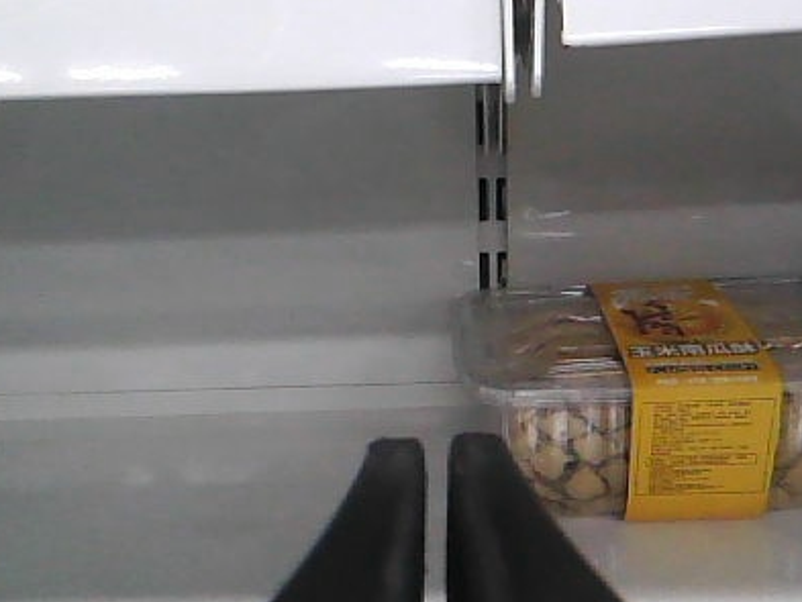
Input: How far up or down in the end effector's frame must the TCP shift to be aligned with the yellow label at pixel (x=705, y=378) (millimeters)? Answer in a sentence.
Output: The up/down offset of the yellow label at pixel (x=705, y=378) from the tool axis, in the end effector's frame, is 162 mm down.
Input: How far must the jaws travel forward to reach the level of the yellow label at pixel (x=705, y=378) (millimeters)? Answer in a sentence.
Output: Along where the gripper points, the separation between its tips and the yellow label at pixel (x=705, y=378) is 342 mm.
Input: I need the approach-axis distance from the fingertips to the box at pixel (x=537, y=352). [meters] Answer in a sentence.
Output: In the gripper's forward direction, the gap from the tips to the box at pixel (x=537, y=352) measures 0.394 m.
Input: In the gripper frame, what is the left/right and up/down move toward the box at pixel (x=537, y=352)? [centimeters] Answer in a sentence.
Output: The in-plane displacement from the gripper axis to the box at pixel (x=537, y=352) amounts to 6.4 cm right and 17.3 cm down.
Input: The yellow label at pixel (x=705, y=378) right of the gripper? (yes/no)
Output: Yes
